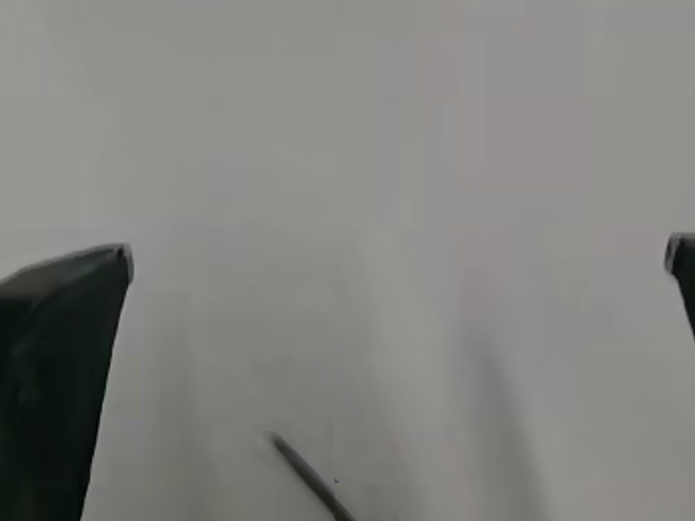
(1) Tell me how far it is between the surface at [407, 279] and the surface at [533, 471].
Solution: Around 6 cm
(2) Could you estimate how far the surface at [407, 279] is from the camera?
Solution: Around 21 cm
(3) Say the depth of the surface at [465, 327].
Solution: Around 21 cm
